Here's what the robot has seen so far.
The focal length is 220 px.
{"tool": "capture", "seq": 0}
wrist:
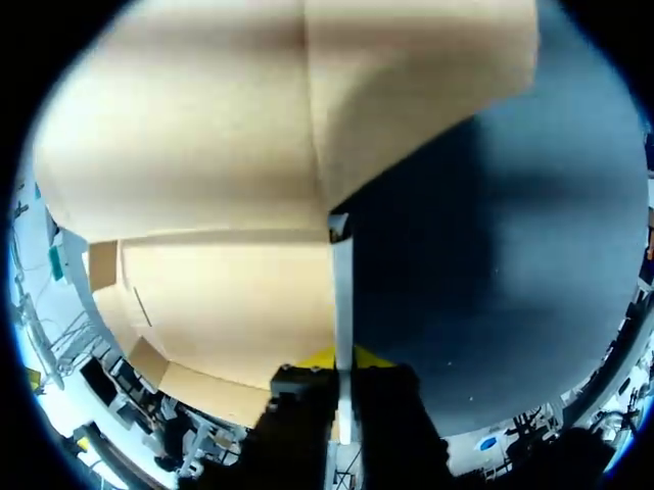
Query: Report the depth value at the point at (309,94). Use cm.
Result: 7.4 centimetres.
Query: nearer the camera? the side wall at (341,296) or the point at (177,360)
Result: The side wall at (341,296).
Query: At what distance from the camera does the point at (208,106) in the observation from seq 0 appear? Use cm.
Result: 7.4 centimetres.
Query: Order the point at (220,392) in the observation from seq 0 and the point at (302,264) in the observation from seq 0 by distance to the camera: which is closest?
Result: The point at (302,264) in the observation from seq 0.
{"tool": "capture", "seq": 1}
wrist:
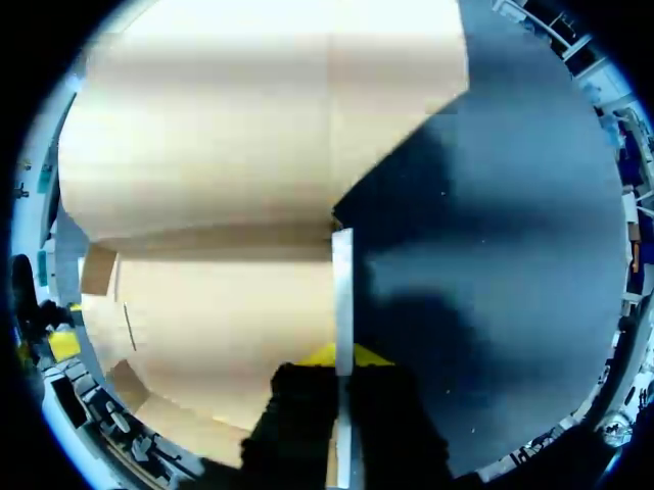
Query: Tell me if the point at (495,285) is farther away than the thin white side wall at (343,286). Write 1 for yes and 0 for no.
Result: 1
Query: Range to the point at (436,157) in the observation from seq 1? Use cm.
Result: 10.4 centimetres.
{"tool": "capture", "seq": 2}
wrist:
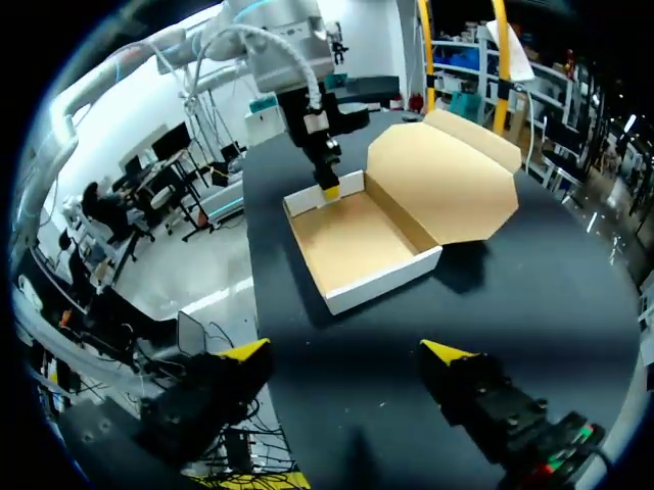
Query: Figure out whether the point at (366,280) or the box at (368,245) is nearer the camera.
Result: The point at (366,280).
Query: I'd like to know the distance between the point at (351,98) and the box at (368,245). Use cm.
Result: 132.1 centimetres.
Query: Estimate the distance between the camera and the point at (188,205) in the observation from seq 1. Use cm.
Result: 10.9 centimetres.
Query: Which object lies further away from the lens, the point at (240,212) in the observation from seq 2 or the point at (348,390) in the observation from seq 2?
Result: The point at (240,212) in the observation from seq 2.
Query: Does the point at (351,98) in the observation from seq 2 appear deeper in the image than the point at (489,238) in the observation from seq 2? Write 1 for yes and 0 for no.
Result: 1
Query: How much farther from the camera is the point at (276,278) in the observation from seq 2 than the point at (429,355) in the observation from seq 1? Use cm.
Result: 17.3 centimetres.
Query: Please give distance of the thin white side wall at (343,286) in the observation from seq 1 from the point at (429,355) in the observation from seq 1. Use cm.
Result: 7.5 centimetres.
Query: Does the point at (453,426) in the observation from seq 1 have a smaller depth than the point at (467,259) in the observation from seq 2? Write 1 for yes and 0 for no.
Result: 1
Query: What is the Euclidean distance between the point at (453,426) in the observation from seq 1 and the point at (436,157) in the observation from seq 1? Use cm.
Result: 19.0 centimetres.
